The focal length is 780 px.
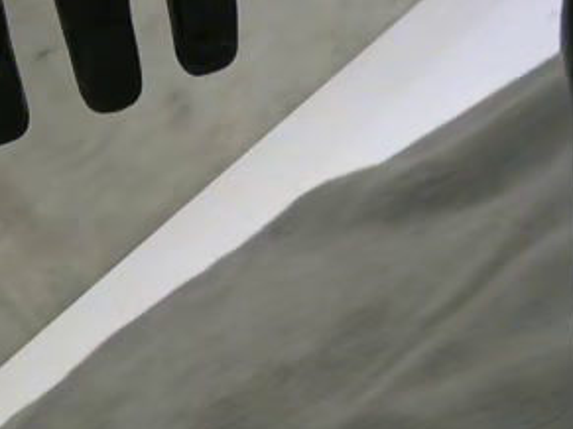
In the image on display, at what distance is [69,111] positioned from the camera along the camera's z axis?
61.3 cm

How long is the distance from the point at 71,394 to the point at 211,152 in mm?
302

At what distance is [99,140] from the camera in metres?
0.627

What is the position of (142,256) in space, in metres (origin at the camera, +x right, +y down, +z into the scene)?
(-0.114, 0.034, 0.607)

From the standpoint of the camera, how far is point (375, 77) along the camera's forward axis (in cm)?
67.6

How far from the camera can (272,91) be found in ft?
2.412

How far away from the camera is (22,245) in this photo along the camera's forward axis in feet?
1.912

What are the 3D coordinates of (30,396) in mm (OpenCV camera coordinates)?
(-165, 117, 477)

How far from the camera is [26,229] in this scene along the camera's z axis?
58.5 centimetres

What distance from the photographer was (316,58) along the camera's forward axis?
2.520ft

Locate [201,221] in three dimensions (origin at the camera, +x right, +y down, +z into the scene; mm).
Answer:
(-66, 6, 600)

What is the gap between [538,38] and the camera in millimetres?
528

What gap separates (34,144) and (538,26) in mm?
371

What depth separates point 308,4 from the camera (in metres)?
0.765
